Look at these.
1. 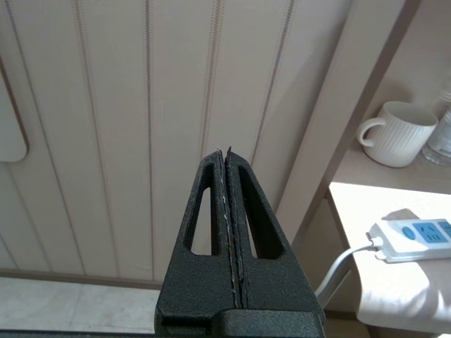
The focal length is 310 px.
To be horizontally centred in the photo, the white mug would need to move left.
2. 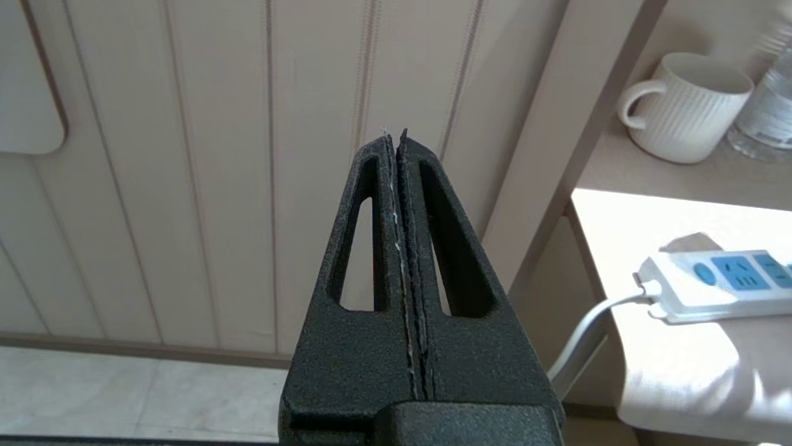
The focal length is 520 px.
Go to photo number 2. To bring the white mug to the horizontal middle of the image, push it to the left.
